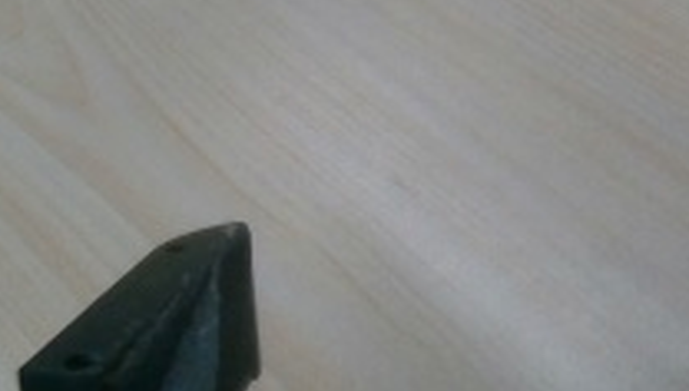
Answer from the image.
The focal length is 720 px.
1. Along the viewing direction, how far away is the surface at <306, 336>?
0.139 m
2. Estimate how far from the lens the surface at <551, 352> is.
0.125 m
3. How far is the surface at <276, 71> from where the picture was taken?
0.170 m
4. Estimate how far from the lens the surface at <1, 283> is.
0.160 m
5. How far from the camera would you say the surface at <44, 44> is?
0.191 m
6. Give me the direct distance from the surface at <306, 336> to the surface at <1, 283>.
0.067 m
7. How far is the surface at <180, 94> from me, looking through this camera?
0.173 m
8. How far away from the viewer does the surface at <28, 117> sit?
0.180 m
